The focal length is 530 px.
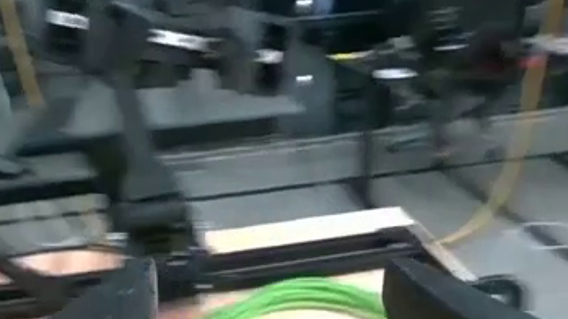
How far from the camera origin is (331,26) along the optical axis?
3735 millimetres

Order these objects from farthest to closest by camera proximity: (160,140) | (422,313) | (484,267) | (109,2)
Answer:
1. (484,267)
2. (160,140)
3. (109,2)
4. (422,313)

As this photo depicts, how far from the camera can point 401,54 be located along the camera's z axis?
2694 millimetres

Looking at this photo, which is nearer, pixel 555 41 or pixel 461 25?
pixel 461 25

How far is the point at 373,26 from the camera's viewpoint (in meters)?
3.810

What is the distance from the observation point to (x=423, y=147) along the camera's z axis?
3.814 m

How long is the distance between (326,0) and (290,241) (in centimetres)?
316.1

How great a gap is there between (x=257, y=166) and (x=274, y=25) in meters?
3.209

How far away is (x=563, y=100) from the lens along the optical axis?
4.392 m

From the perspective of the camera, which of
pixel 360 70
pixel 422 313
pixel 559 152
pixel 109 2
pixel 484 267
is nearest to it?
pixel 422 313

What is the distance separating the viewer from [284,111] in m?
1.088

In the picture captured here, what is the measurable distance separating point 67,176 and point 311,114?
298.2 cm

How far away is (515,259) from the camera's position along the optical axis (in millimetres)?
2429

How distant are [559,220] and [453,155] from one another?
98.2 centimetres

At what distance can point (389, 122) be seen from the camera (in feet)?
12.557

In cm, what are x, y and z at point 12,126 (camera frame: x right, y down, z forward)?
(-67.5, -8.4, 124.6)

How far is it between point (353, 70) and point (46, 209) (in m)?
1.982

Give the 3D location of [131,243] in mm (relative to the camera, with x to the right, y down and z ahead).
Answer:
(-203, 111, 677)

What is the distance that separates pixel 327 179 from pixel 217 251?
8.472 feet

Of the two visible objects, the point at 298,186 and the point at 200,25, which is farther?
the point at 298,186

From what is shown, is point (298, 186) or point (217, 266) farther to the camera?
point (298, 186)

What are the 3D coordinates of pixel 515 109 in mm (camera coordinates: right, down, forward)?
(1555, -330, 3775)

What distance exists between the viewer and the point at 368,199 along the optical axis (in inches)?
119.20
